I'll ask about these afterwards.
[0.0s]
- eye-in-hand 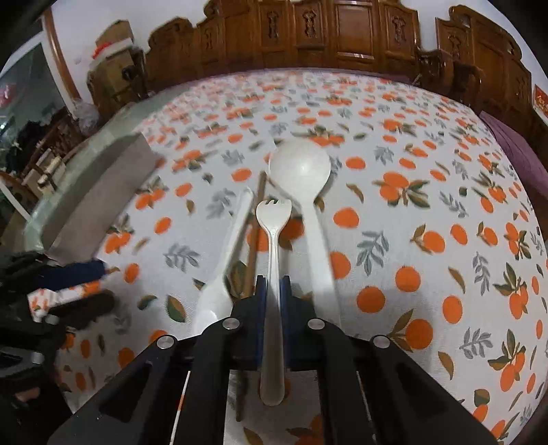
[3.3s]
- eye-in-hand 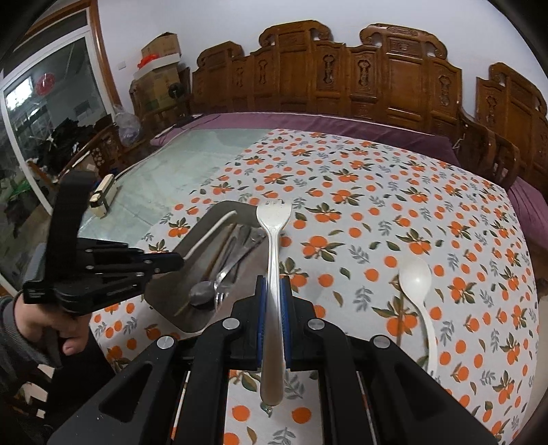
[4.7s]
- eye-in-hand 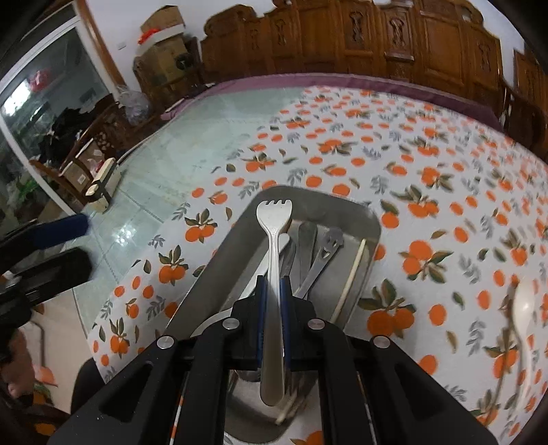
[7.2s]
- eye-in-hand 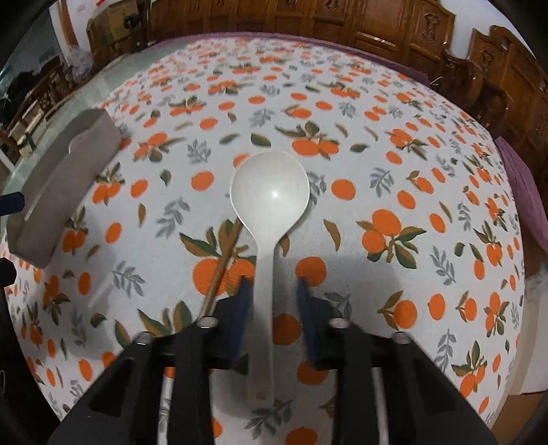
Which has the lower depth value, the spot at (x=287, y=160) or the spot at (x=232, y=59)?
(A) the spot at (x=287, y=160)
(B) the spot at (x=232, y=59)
A
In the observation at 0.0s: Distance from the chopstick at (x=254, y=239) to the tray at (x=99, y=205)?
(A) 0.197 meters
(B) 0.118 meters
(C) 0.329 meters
A
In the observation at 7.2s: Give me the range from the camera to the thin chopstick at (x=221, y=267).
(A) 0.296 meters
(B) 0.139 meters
B
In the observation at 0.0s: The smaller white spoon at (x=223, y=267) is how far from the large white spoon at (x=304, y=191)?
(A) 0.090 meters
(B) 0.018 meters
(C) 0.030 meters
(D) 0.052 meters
A
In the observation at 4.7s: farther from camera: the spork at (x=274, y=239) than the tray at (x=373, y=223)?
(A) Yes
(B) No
B
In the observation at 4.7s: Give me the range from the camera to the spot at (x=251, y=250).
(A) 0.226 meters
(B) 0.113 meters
A
